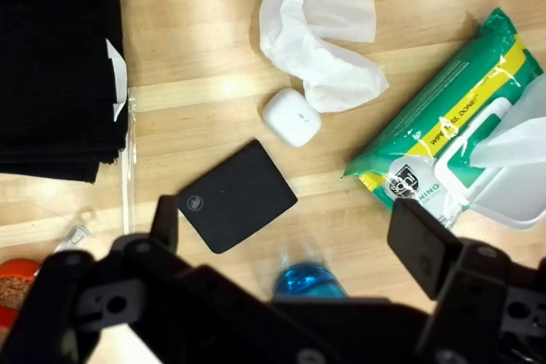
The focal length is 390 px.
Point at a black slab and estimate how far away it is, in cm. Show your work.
Pixel: (241, 198)
Endpoints: (194, 227), (278, 169)
Apparent size = sqrt((278 - 194)^2 + (227 - 169)^2) = 102 px
Real size: about 11.8 cm
Distance = focal length * real size / apparent size = 390 * 11.8 / 102 = 45.1 cm
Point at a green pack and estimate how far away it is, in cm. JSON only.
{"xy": [443, 120], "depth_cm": 41.3}
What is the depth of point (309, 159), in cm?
46.5
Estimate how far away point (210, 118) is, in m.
0.434
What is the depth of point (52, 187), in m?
0.436
